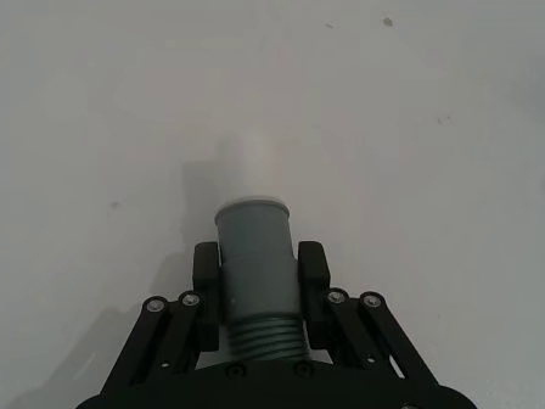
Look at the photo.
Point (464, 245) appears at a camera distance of 7 in.
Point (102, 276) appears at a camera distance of 6 in.
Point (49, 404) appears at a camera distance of 6 in.
